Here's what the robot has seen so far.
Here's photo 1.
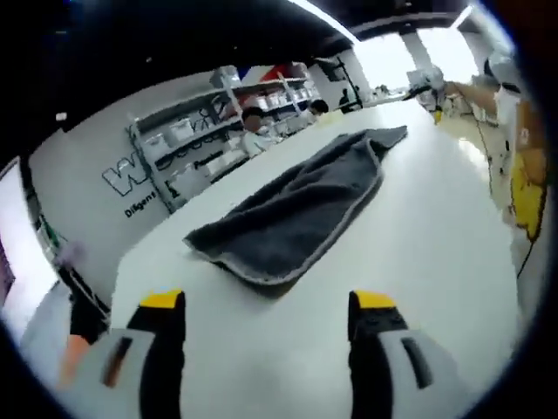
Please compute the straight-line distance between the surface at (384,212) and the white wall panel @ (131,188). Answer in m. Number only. 2.83
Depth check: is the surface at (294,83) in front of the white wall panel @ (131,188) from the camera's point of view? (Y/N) N
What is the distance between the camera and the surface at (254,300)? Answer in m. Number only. 0.20
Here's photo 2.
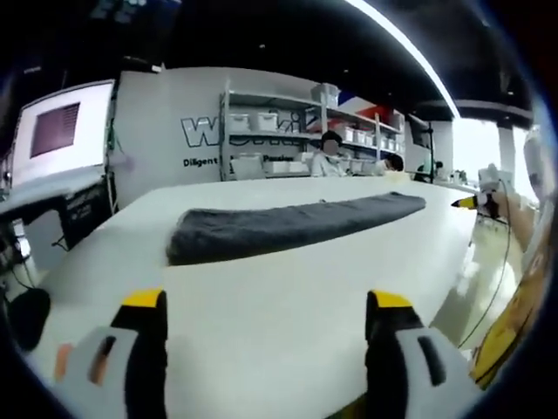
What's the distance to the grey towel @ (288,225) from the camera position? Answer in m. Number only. 0.31
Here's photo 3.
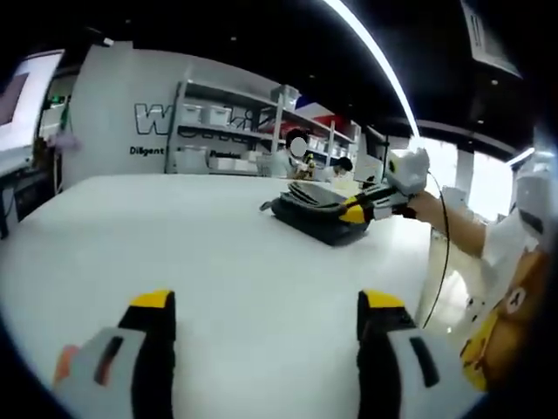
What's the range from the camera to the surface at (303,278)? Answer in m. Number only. 0.21
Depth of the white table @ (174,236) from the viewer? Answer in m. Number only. 0.27
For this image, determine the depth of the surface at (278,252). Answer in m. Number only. 0.28
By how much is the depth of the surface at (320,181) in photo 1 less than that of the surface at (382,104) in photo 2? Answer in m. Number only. 3.79
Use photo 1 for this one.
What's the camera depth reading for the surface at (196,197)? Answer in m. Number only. 1.03
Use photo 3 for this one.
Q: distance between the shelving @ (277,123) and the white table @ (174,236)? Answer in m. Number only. 2.90
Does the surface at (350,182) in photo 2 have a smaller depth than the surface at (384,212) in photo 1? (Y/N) N
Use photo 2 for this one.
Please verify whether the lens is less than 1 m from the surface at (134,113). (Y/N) N
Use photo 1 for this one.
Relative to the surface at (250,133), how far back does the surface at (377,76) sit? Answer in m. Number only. 2.01
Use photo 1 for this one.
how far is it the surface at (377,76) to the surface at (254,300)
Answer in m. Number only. 6.70
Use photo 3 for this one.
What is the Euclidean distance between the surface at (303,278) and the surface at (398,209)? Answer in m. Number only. 0.22
